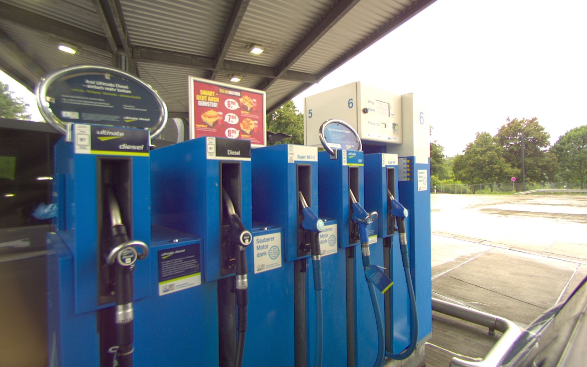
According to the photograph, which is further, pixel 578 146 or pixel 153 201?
pixel 578 146

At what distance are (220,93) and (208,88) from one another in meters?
0.18

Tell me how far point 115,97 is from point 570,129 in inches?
2620

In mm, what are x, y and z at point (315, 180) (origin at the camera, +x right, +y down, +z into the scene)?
(152, 5, 1814)

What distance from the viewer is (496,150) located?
47.4 metres

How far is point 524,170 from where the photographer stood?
1883 inches

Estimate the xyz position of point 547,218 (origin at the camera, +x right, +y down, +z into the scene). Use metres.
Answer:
(10.61, 1.53, 12.49)

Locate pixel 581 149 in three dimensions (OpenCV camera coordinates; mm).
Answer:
(45641, -4555, 47367)

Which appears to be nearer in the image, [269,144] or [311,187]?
[269,144]

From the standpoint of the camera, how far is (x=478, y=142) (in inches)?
2039

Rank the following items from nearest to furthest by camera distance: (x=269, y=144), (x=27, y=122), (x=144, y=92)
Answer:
(x=144, y=92) < (x=269, y=144) < (x=27, y=122)

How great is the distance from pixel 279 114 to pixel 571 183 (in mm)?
65123

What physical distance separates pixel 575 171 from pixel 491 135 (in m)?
12.6

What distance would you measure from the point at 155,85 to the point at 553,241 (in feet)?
32.2

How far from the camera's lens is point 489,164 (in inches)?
1912

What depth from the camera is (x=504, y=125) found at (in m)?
53.3

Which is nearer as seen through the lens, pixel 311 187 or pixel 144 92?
pixel 144 92

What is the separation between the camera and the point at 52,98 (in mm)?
12907

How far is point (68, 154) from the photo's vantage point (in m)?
1.80

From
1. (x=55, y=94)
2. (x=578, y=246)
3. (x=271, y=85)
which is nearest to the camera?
(x=271, y=85)

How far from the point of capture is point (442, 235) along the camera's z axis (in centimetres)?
858

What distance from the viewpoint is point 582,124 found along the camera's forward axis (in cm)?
4990

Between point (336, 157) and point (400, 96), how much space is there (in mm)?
779
